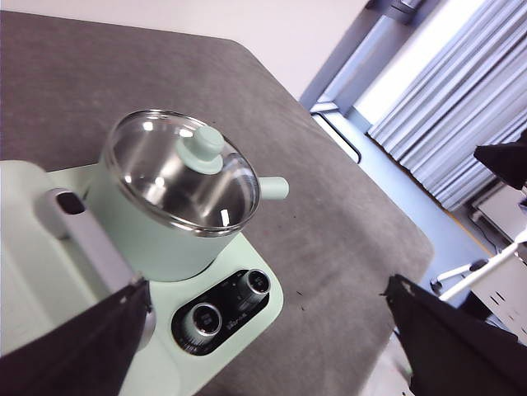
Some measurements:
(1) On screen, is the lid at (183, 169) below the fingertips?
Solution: No.
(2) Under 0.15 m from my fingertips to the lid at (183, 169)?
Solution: No.
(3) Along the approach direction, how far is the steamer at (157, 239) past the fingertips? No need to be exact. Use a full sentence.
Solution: Measured along the approach axis, the fingertips are short of the steamer at (157, 239) by 0.19 m.
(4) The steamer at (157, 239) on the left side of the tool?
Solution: Yes.
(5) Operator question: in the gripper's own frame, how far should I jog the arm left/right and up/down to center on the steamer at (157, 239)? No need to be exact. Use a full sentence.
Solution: In the gripper frame, pointing the fingers straight at the steamer at (157, 239) calls for a shift of 0.10 m to the left and 0.08 m down.
